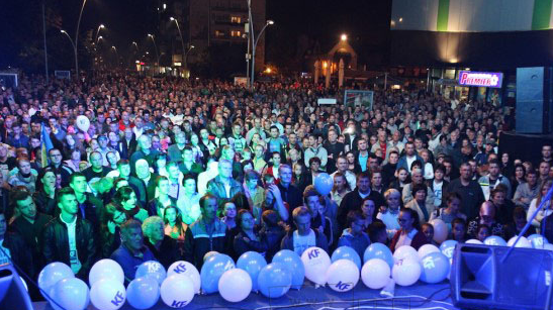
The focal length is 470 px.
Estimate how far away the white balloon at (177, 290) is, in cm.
407.4
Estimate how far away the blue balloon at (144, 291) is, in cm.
405.1
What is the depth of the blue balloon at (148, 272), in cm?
430.5
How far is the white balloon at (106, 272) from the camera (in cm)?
428.5
